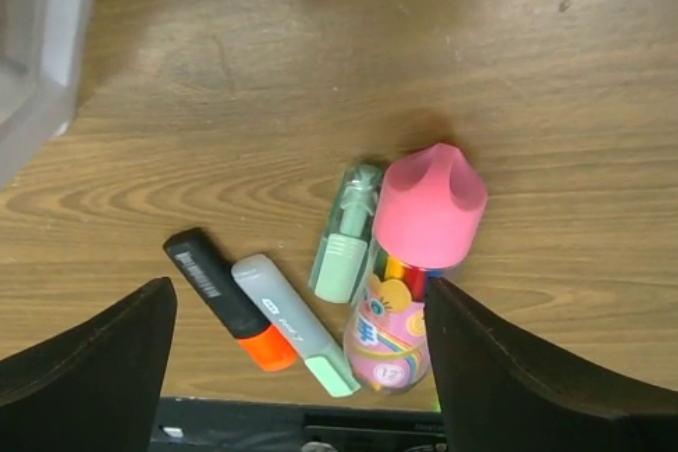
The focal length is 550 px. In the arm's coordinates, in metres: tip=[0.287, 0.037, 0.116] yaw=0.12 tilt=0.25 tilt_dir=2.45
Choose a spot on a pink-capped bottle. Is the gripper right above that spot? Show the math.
Pink-capped bottle: at (432, 202)
Spot straight below the gripper: (347, 108)
Error right in the picture ≈ 0.038 m
Error up in the picture ≈ -0.017 m
Picture right, in the arm's axes = (cos(yaw), sin(yaw)) = (cos(0.12), sin(0.12)) = (0.993, 0.120)
Picture up, in the arm's axes = (-sin(yaw), cos(yaw)) = (-0.120, 0.993)
Move = error right * picture right + error up * picture up = 0.038 * (0.993, 0.120) + (-0.017) * (-0.120, 0.993) = (0.040, -0.012) m
New position = tip + move = (0.287, 0.037) + (0.040, -0.012) = (0.327, 0.025) m
Length of the move = sqrt(0.040^2 + (-0.012)^2) = 0.042 m
Lined up (within 0.02 m)? 0.042 >= 0.02, so no
